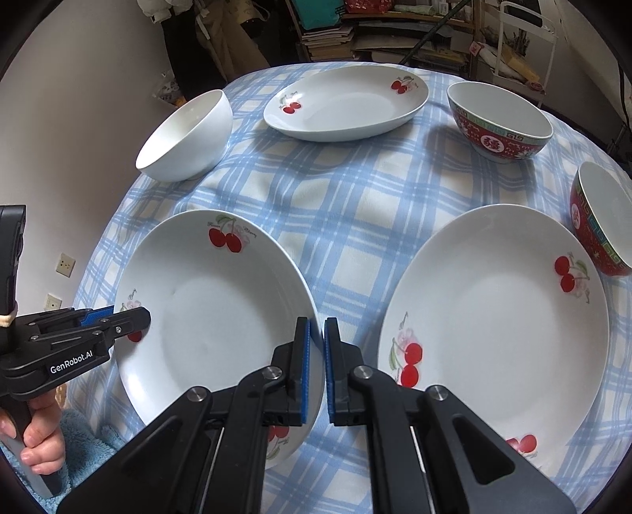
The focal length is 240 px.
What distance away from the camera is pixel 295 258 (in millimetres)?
182

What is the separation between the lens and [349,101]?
25.0 cm

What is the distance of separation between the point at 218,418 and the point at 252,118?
0.33m

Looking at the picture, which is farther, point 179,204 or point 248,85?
point 248,85

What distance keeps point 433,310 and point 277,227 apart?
0.14m

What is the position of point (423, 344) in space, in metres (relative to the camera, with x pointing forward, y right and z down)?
(0.138, 0.069, 0.052)

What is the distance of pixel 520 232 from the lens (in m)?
0.13

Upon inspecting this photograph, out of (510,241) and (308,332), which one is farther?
(510,241)

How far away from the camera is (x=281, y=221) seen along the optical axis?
19.9 centimetres

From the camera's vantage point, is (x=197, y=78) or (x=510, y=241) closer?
(x=510, y=241)

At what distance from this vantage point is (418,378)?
130 millimetres

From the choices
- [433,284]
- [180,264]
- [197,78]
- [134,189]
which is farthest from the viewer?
[197,78]

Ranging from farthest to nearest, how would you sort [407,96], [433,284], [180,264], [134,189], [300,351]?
[134,189] → [407,96] → [180,264] → [433,284] → [300,351]

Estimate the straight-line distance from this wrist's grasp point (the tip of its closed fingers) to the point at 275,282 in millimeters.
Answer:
38

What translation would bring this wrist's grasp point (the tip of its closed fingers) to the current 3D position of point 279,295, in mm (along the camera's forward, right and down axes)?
(15, -22, -17)

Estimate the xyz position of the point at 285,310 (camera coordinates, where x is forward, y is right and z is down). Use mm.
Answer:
(141, -17, 29)

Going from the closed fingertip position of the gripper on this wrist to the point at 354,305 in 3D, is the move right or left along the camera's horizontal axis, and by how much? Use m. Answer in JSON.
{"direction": "right", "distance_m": 0.025}

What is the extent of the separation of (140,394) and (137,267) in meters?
0.11

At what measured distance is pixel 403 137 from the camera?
196mm

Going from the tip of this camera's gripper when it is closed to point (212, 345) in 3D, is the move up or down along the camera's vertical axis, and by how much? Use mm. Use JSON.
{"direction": "down", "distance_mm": 22}

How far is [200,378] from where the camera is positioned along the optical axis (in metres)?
0.15

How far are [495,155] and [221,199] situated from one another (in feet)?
0.87

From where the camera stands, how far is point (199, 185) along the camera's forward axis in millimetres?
236

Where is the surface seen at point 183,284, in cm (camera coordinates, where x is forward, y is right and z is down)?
(17.2, -10.4, 1.7)

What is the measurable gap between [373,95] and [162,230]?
0.28 meters

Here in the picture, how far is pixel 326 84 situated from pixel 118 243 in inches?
15.03

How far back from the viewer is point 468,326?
5.30 inches
